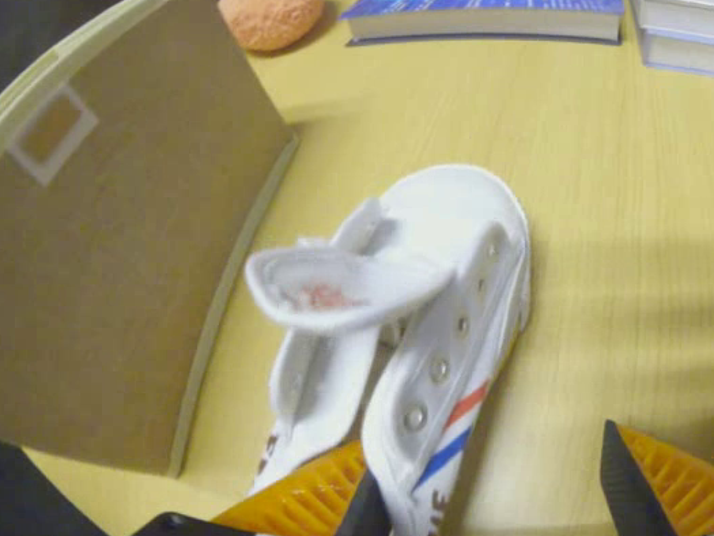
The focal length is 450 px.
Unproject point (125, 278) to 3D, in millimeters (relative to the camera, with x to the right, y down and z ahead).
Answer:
(-116, 5, 199)

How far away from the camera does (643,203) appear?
0.655 feet

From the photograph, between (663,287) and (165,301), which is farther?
(165,301)

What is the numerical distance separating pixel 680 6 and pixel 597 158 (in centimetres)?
17.3

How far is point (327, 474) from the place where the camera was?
119 millimetres

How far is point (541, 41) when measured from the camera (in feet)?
1.009

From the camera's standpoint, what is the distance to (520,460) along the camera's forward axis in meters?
0.161

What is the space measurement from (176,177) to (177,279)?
60mm

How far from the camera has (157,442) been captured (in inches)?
8.20

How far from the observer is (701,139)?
0.207m

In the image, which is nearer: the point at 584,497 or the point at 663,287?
the point at 584,497

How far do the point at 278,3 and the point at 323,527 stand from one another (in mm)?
494

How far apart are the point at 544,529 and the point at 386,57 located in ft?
1.316

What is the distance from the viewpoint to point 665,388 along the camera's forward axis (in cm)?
15.1

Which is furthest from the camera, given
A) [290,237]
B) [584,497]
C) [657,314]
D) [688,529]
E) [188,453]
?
[290,237]

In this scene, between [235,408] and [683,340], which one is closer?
[683,340]

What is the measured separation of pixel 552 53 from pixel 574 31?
37 mm

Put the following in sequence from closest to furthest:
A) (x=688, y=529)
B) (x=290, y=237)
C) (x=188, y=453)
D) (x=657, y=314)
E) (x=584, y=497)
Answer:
(x=688, y=529) → (x=584, y=497) → (x=657, y=314) → (x=188, y=453) → (x=290, y=237)

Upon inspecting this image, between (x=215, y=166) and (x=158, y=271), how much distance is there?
0.076m

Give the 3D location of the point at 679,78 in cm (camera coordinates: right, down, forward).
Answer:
(22.5, -16.9, 23.9)

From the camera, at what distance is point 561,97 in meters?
0.262

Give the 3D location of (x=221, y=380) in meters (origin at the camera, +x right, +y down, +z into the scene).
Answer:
(-0.078, 0.068, 0.232)

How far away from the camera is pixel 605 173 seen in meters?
0.218
